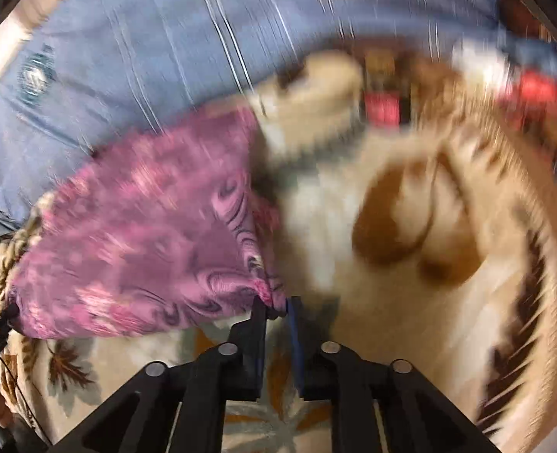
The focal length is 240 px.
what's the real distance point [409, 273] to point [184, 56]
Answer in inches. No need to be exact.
15 inches.
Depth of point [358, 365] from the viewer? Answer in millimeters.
65 millimeters.
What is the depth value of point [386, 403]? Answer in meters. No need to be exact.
0.05 meters.
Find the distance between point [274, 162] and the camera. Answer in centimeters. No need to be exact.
22 centimeters.
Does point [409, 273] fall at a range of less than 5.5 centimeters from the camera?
No.
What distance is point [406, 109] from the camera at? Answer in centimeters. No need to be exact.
23 centimeters.
